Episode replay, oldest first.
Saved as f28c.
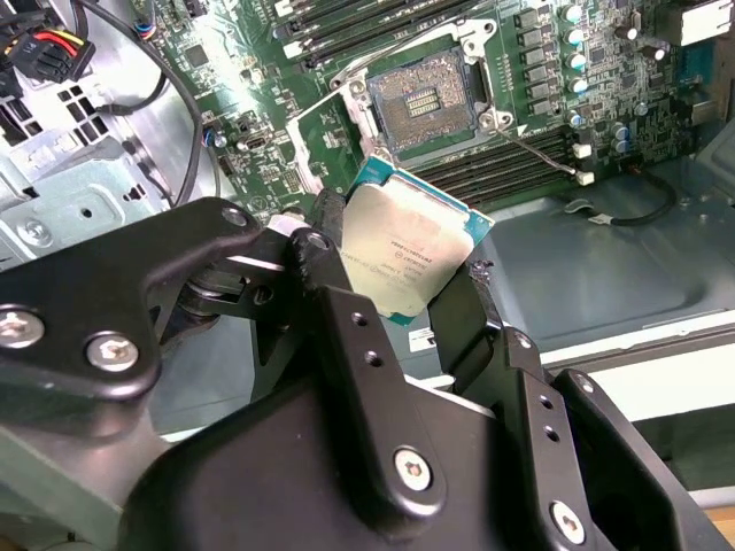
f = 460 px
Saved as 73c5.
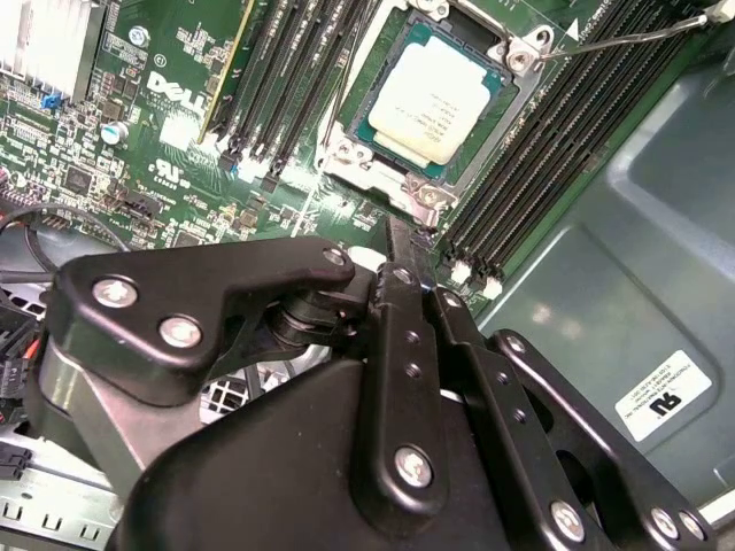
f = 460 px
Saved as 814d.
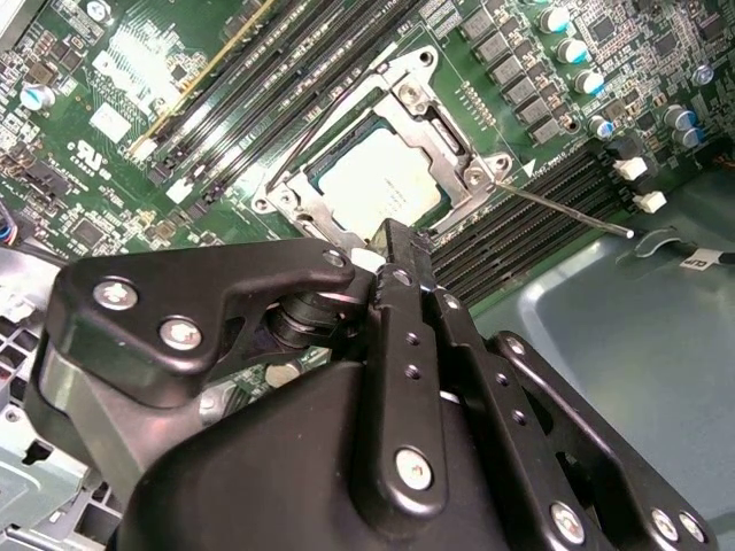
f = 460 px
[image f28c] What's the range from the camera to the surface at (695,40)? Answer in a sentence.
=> The camera is separated from the surface at (695,40) by 0.236 m.
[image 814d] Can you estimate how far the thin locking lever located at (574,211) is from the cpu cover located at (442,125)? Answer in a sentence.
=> The cpu cover located at (442,125) and the thin locking lever located at (574,211) sit about 0.075 m from each other.
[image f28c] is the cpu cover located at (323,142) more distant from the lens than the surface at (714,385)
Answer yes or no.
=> yes
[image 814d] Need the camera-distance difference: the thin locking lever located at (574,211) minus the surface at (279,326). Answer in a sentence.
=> The depth gap between the surface at (279,326) and the farther thin locking lever located at (574,211) is 0.096 m.
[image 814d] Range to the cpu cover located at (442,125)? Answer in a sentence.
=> The camera is separated from the cpu cover located at (442,125) by 0.187 m.
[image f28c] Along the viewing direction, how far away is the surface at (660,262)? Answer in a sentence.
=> Seen from the camera, the surface at (660,262) lies at a depth of 0.241 m.
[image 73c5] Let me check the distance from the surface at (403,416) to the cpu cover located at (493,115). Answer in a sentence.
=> The vector from the surface at (403,416) to the cpu cover located at (493,115) has a length of 0.174 m.
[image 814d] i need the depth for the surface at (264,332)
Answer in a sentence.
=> Seen from the camera, the surface at (264,332) lies at a depth of 0.112 m.
